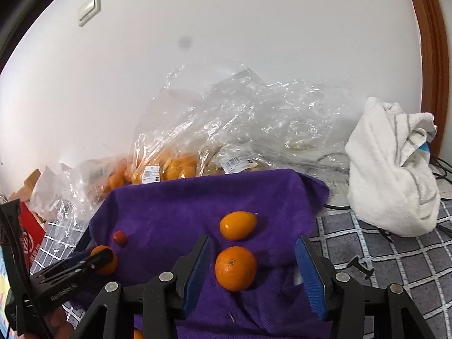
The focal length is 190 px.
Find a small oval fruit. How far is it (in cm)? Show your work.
Pixel: (236, 225)
Opposite edges: (220, 230), (257, 220)
Size in the image = sqrt((257 - 220)**2 + (230 - 220)**2) = 38 px
Physical size ~ 4.2 cm
Depth = focal length * physical size / size in the image = 190 * 4.2 / 38 = 21.0 cm
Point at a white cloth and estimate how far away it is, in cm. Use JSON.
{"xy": [394, 194], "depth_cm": 15.4}
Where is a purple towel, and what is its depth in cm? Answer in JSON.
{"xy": [265, 322], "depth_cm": 13.0}
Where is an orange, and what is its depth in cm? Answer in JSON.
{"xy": [236, 263], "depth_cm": 15.1}
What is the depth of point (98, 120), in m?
0.371
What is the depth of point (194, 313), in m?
0.149
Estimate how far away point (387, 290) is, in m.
0.061
